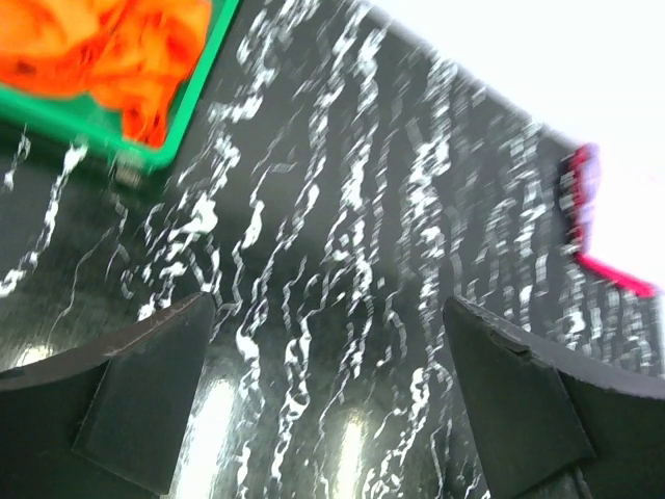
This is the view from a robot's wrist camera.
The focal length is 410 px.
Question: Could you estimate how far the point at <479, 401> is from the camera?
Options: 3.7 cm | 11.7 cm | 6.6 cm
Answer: 11.7 cm

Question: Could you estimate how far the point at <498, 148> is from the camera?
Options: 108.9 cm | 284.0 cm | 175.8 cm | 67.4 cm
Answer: 67.4 cm

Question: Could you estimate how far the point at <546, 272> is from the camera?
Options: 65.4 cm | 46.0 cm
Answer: 65.4 cm

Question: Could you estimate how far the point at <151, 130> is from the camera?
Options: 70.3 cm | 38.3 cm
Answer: 38.3 cm

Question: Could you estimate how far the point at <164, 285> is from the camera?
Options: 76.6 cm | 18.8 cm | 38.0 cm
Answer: 38.0 cm

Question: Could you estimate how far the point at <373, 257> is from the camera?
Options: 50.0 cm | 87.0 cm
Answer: 50.0 cm

